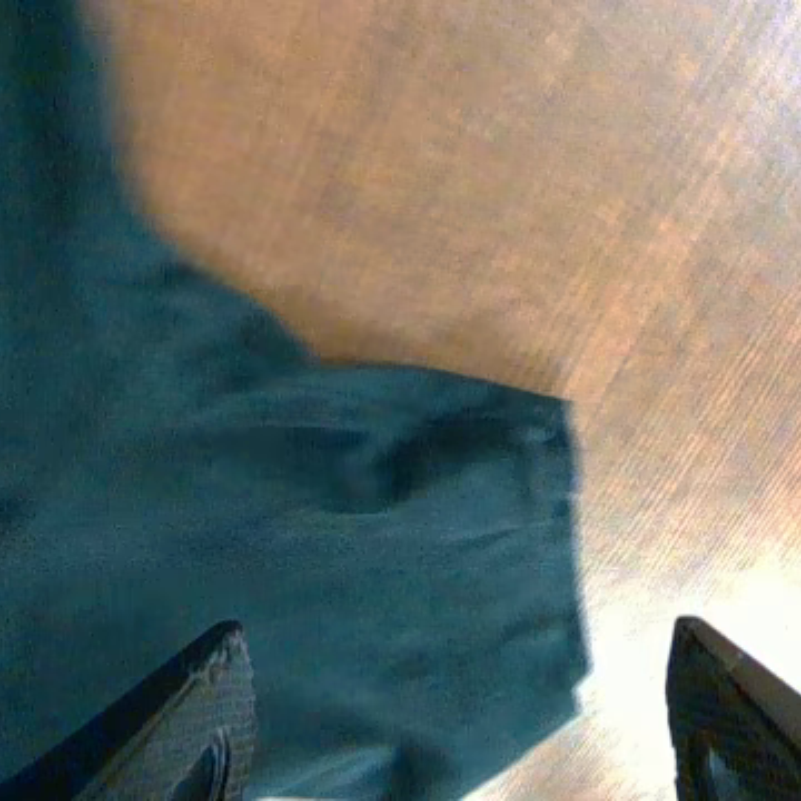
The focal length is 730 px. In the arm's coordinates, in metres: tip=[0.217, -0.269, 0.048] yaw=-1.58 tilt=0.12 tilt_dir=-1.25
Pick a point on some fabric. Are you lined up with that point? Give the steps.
Fabric: pixel (78, 475)
Where the gripper would land: (429, 448)
Offset right in the image ~ -0.069 m
Offset up in the image ~ -0.003 m
Image right, in the arm's axes = (cos(yaw), sin(yaw)) = (cos(-1.58), sin(-1.58)) = (-0.009, -1.000)
Image up, in the arm's axes = (-sin(yaw), cos(yaw)) = (1.000, -0.009)
Move = offset right * image right + offset up * image up = -0.069 * (-0.009, -1.000) + (-0.003) * (1.000, -0.009) = (-0.002, 0.069) m
Target = tip + move = (0.217, -0.269) + (-0.002, 0.069) = (0.215, -0.200) m
Distance to move = sqrt((-0.002)**2 + 0.069**2) = 0.069 m
Lined up (within 0.02 m)? 0.069 >= 0.02, so no
